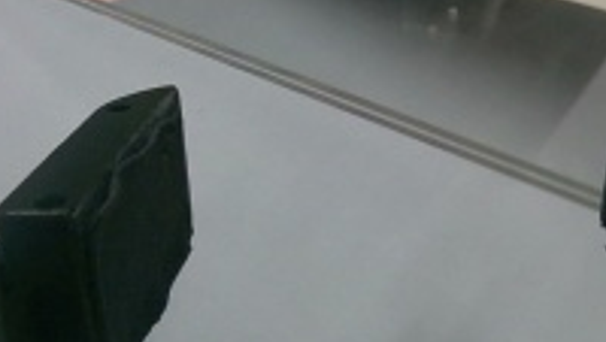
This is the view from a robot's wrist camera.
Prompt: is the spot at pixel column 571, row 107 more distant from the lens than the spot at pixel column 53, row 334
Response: yes

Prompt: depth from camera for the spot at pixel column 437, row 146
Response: around 19.8 cm

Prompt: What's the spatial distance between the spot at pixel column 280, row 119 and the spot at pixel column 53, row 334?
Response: around 13.1 cm

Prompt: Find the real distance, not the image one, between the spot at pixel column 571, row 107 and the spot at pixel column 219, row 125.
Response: around 11.5 cm

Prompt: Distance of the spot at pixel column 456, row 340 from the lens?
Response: around 15.6 cm

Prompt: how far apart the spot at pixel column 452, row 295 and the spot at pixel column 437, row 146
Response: around 5.2 cm

